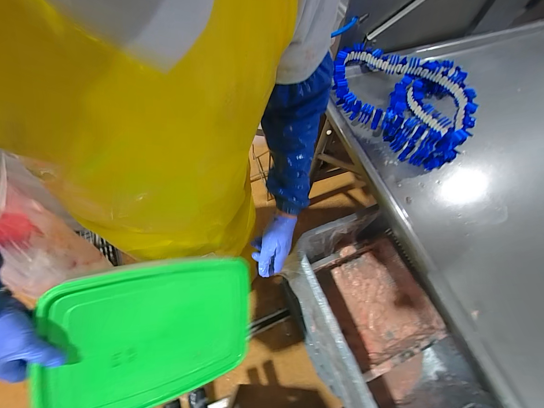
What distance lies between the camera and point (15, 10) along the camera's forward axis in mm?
133

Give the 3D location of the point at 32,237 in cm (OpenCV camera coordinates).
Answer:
(-87.3, 12.0, 88.9)

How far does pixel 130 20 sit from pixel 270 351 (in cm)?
139.3

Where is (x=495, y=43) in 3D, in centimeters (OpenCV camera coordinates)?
(95.5, -68.8, 104.4)

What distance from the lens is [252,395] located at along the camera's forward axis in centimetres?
119.6

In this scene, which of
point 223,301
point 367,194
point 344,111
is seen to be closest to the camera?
point 223,301

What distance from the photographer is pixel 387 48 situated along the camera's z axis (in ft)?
2.75

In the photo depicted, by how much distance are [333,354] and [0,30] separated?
2.525ft

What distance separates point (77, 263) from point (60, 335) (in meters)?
0.84

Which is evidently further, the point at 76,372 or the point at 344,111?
the point at 344,111

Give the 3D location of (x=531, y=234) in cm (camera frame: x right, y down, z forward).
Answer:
(77.4, 9.1, 73.0)

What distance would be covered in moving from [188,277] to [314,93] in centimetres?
43.2

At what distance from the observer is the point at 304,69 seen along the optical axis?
35.7cm

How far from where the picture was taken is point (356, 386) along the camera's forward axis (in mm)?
523

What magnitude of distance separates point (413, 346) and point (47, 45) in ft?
2.96

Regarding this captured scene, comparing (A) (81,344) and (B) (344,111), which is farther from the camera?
(B) (344,111)

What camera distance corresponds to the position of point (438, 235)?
2.169 ft

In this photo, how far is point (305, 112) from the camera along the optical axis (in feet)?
1.51

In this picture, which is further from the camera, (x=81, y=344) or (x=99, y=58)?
(x=81, y=344)

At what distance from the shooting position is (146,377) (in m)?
0.44

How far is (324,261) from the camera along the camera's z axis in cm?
76.7

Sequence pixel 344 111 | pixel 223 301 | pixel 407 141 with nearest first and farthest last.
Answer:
pixel 223 301 → pixel 407 141 → pixel 344 111

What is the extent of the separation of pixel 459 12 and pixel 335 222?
2.827ft
